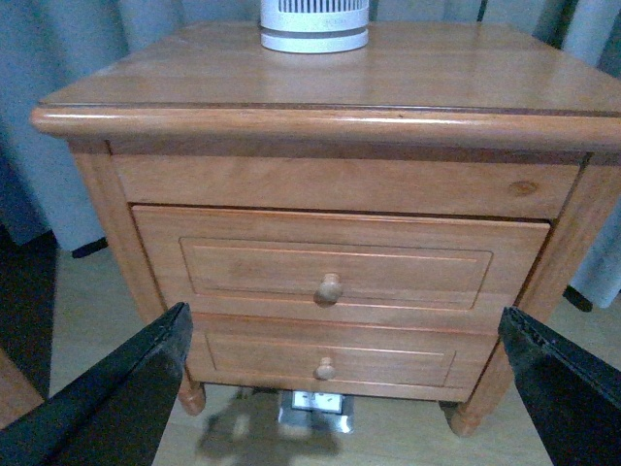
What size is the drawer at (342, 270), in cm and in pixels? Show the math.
Actual size ≈ 36.5 cm
Edges: (150, 262), (523, 278)
Size in the image = √((523 − 150)² + (278 − 262)²) = 373 px
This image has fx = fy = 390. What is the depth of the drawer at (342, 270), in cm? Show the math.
Distance from the camera = focal length × actual size / size in the image = 390 × 36.5 / 373 = 38.2 cm
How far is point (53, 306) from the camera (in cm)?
78.9
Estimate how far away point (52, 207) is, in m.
0.784
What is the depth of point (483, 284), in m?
0.371
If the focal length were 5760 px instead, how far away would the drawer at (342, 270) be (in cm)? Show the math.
Distance from the camera = focal length × actual size / size in the image = 5760 × 36.5 / 373 = 563.6 cm
